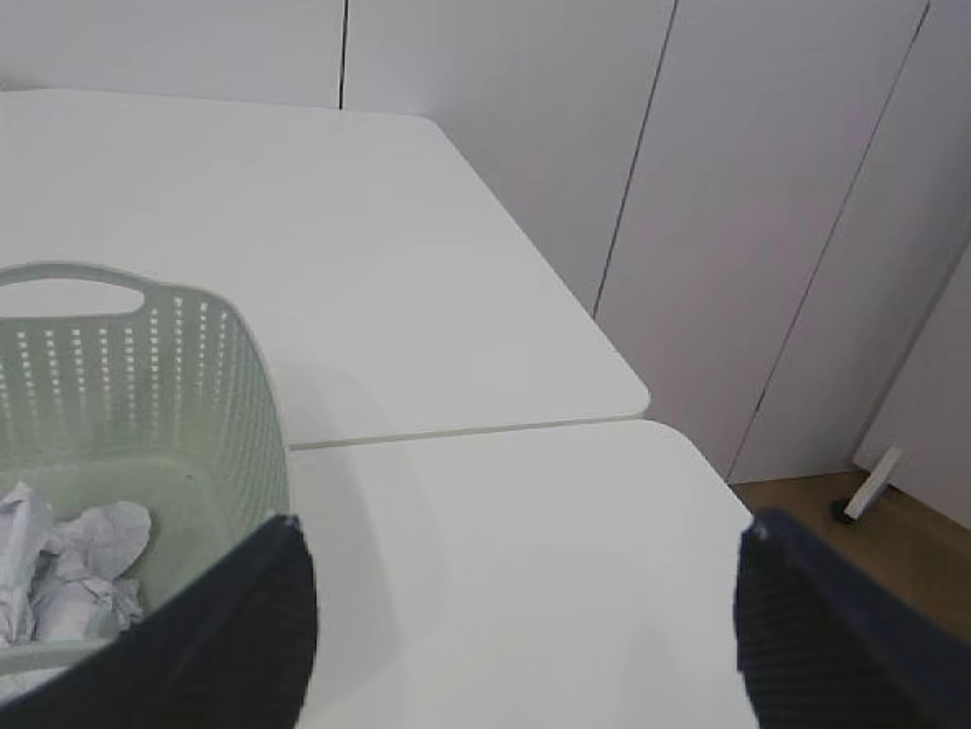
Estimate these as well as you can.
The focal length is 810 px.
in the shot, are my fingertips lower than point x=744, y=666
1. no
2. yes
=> 1
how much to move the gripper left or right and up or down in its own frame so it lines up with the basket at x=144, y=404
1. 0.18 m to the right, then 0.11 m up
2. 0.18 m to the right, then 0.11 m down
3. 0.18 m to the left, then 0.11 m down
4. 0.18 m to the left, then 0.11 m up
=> 3
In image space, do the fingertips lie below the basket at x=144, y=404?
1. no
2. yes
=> 2
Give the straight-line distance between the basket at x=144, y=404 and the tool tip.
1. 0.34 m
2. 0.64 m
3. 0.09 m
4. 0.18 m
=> 1
